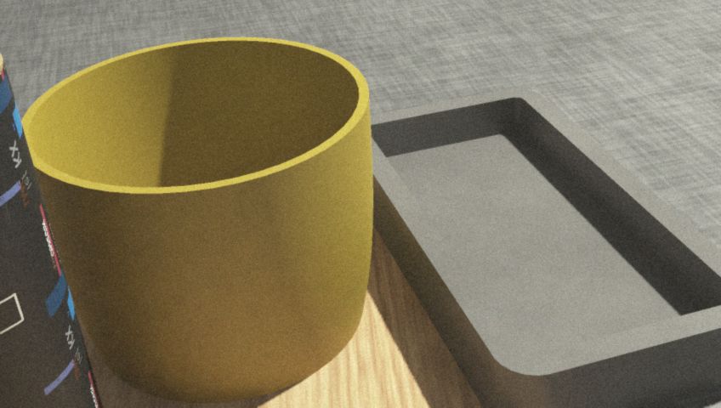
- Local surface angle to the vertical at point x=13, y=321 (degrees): 0
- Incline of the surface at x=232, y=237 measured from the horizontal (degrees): 89
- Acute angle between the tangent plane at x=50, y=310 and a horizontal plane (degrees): 90
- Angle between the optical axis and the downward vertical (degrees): 58
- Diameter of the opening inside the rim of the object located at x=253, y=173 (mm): 105
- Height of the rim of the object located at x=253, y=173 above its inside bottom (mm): 80
